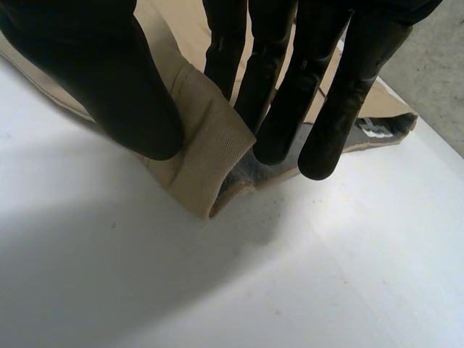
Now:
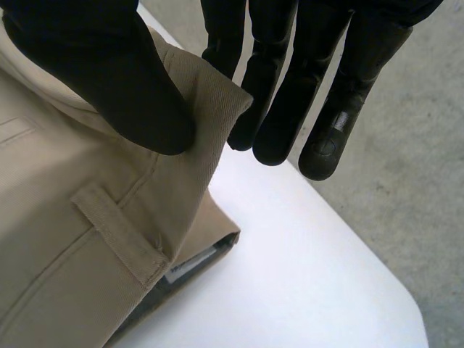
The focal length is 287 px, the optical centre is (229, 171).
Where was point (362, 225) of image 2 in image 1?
out of view
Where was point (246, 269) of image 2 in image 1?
[432, 218]
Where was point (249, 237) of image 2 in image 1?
[426, 190]
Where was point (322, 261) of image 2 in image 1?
out of view
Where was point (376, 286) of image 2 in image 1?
out of view
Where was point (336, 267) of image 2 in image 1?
out of view
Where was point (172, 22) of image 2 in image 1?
out of view
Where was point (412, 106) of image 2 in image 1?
out of view
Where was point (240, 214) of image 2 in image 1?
[409, 165]
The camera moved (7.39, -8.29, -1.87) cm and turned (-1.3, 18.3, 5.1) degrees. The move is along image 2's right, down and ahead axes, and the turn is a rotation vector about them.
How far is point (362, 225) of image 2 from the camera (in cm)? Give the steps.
Same point in image 1: out of view, so can't triangulate
Depth by eye ~ 62.7 cm
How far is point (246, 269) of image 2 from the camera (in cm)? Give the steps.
Same point in image 1: (432, 218)
Lens distortion: small
Without the rotation = (432, 218) rotated by (1.3, -18.3, -5.1) degrees = (319, 193)
Parallax in y = 193 - 269 = -76 px
Pixels from centre = 193 - 171 = 22 px
Depth = (focal length * move down - pixels from centre * move ahead) / parallax = (287 * (-8.29) - 22 * (-1.87)) / (-76) = (-2379.23 - (-41.14)) / (-76) = -2338.09 / (-76) = 30.8 cm
